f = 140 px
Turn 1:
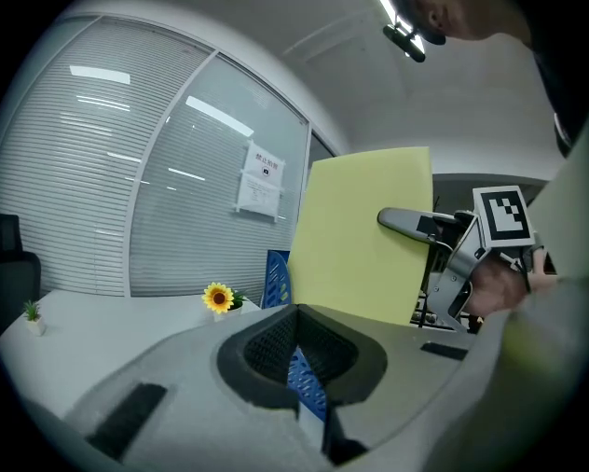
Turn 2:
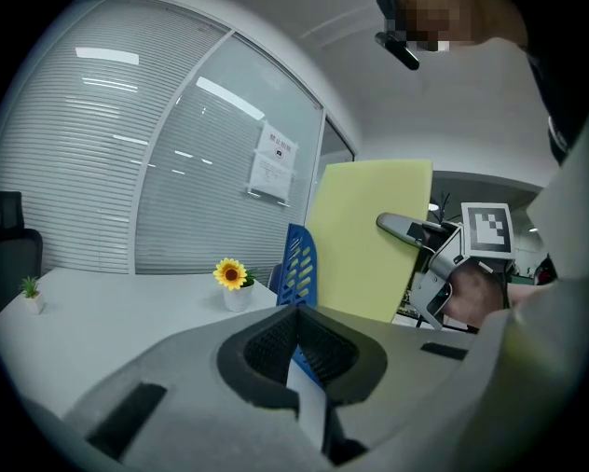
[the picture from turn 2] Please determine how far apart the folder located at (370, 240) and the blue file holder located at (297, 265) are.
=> 15.4 cm
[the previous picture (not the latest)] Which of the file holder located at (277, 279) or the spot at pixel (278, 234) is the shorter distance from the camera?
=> the file holder located at (277, 279)
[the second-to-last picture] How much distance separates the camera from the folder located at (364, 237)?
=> 19.5 cm
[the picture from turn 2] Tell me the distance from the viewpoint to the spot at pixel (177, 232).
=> 56.1 cm
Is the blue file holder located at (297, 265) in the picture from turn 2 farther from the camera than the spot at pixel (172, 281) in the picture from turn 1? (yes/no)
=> no
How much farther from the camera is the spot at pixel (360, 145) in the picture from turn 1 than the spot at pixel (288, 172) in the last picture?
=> 108.6 cm
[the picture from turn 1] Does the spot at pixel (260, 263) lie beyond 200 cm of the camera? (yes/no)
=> no
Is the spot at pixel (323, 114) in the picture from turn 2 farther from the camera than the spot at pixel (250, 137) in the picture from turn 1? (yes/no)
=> yes
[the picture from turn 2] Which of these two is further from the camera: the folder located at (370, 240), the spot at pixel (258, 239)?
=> the spot at pixel (258, 239)
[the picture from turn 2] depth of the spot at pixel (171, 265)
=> 55.3 cm
